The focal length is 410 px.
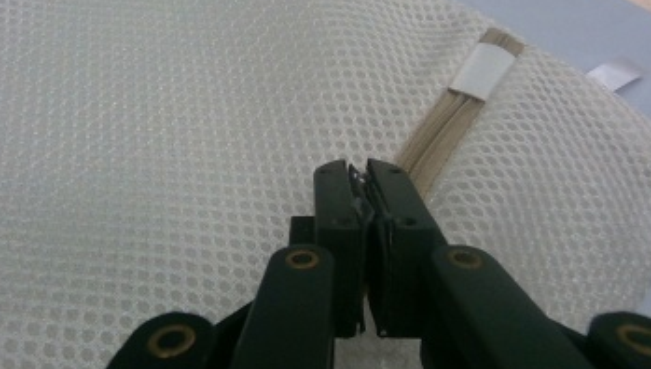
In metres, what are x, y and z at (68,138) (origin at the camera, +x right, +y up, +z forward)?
(-0.080, 0.014, 0.125)

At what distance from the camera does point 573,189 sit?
0.099 meters

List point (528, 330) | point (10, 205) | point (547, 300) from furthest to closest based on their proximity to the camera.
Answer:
point (10, 205), point (547, 300), point (528, 330)

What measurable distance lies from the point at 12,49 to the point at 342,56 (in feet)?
0.371

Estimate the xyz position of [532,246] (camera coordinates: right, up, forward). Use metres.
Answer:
(0.047, -0.014, 0.094)

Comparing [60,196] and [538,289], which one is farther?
[60,196]

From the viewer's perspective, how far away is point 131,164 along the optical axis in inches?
4.82

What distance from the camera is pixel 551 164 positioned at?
101 mm

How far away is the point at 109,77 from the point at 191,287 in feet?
0.272

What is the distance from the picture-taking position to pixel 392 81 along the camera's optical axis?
0.137 m

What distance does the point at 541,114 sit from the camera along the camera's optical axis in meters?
0.115

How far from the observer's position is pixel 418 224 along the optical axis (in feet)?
0.245

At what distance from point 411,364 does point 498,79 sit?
99 mm

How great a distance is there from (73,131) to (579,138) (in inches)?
5.88

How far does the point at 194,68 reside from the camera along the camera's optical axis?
0.451 ft

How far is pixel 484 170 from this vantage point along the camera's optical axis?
0.099 metres

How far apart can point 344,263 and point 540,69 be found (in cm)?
10.9

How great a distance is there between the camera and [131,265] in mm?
112

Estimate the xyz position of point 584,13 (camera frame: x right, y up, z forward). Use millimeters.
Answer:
(103, 68, 159)

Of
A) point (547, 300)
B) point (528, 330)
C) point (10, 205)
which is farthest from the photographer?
point (10, 205)

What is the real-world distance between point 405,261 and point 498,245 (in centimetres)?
3.1

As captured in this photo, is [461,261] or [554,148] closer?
[461,261]

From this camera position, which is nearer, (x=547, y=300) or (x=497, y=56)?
(x=547, y=300)
